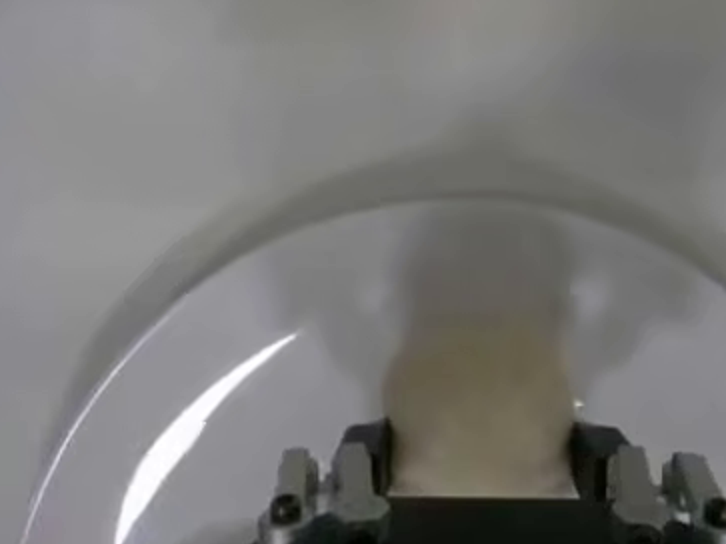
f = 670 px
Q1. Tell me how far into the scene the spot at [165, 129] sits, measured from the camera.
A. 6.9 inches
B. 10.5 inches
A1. B. 10.5 inches

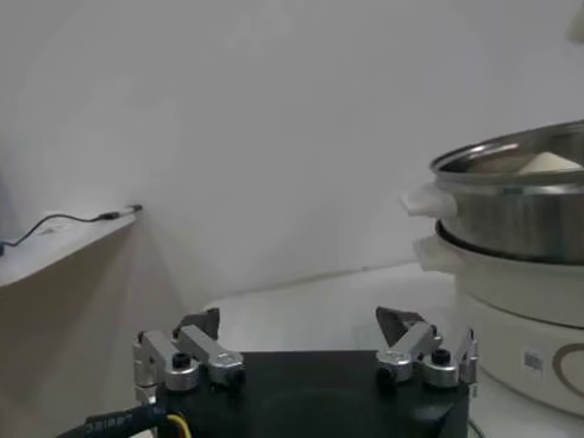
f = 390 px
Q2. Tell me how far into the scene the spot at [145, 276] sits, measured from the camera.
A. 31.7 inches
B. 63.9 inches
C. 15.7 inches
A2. A. 31.7 inches

